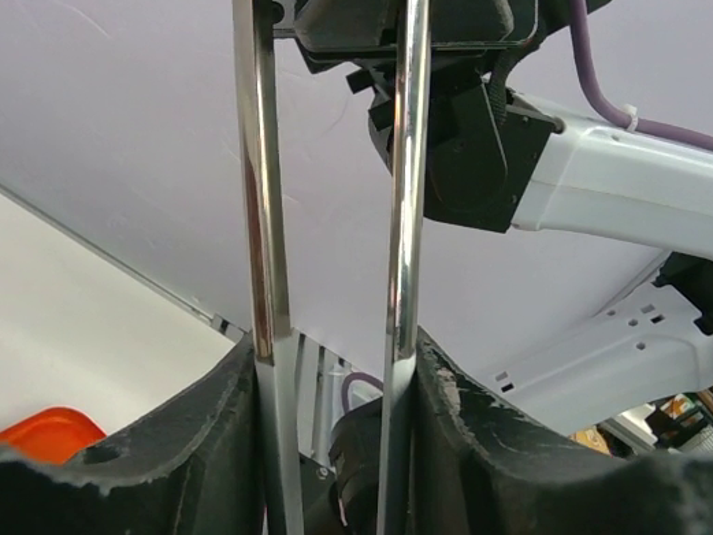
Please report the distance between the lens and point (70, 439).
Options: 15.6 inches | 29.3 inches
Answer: 15.6 inches
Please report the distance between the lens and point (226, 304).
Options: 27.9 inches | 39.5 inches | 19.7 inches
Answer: 27.9 inches
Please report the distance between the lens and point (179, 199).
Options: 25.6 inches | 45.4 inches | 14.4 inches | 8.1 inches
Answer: 25.6 inches
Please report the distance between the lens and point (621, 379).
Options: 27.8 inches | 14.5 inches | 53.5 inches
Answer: 14.5 inches
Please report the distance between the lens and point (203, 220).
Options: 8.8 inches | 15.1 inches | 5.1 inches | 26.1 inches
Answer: 26.1 inches
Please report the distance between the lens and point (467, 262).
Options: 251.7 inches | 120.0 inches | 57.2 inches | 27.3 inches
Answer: 27.3 inches
